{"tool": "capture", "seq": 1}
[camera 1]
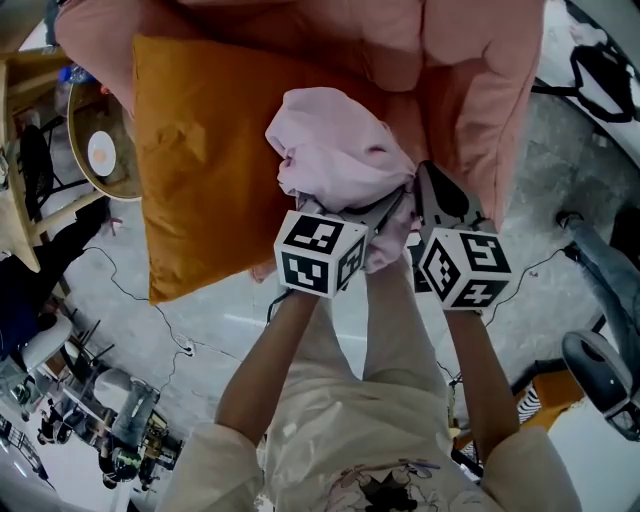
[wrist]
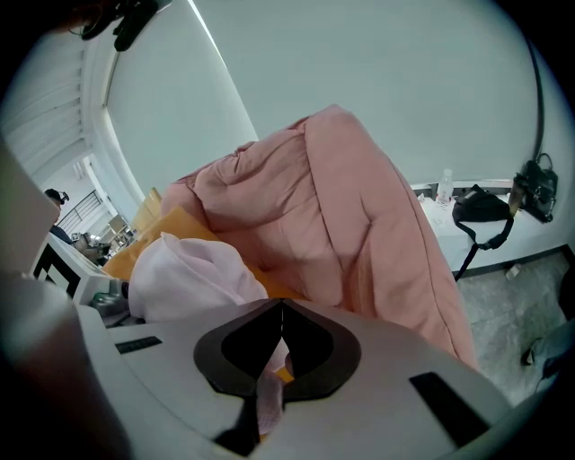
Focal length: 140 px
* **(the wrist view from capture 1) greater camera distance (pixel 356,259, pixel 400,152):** Pixel 400,152.
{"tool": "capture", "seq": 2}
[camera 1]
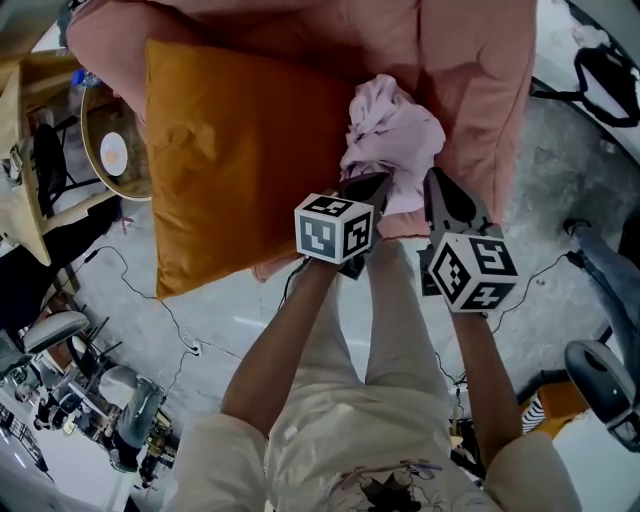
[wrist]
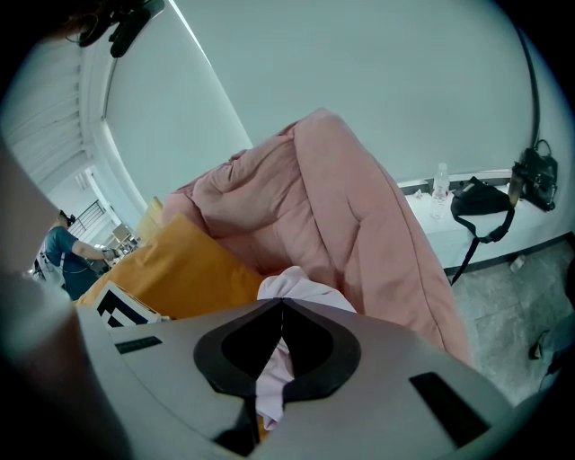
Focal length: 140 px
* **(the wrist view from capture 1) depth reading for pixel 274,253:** 398 mm.
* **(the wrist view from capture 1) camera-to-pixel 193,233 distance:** 274 mm.
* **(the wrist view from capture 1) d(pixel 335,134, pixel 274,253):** 352 mm.
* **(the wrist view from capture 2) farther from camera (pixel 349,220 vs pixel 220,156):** Pixel 220,156.
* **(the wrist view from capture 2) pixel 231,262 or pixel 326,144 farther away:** Pixel 231,262.
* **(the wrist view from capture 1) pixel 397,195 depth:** 184 mm.
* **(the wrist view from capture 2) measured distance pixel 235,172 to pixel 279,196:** 147 mm.
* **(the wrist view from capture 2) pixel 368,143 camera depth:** 449 mm.
